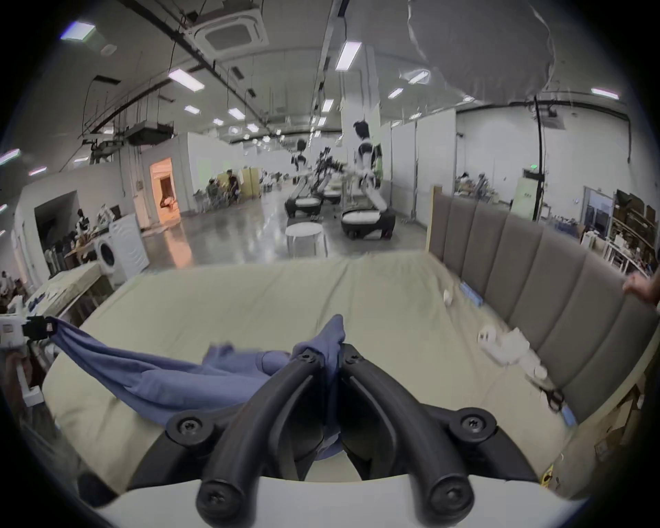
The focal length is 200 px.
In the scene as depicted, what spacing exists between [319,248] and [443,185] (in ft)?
6.51

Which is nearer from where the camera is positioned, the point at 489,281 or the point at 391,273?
the point at 489,281

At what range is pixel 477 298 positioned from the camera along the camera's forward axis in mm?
613

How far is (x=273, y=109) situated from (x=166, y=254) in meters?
6.95

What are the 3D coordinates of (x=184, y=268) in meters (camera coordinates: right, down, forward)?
(-0.896, 0.027, 0.991)

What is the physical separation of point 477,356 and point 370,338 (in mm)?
324

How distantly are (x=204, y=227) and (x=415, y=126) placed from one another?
16.233 ft

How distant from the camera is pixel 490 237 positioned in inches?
21.58

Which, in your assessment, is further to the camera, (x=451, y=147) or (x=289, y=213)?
(x=289, y=213)

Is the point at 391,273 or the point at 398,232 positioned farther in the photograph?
the point at 398,232

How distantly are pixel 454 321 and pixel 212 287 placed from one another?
0.98m

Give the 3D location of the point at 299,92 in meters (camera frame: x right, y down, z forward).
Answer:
(-1.189, -6.719, 5.653)

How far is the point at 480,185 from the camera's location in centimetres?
382.6

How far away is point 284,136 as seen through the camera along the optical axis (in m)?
6.39

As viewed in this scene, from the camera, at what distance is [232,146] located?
6.25 m

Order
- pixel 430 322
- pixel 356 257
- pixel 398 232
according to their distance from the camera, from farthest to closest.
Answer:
pixel 398 232, pixel 356 257, pixel 430 322

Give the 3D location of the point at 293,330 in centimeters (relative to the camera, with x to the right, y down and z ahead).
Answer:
(-11.0, 20.1, 56.4)

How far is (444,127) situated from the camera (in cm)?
182.9

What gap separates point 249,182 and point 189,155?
8.340ft

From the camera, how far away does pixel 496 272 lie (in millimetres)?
532

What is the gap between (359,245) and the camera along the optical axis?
7.915ft

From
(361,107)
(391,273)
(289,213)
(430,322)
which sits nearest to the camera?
(430,322)

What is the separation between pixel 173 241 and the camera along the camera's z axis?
3382 millimetres
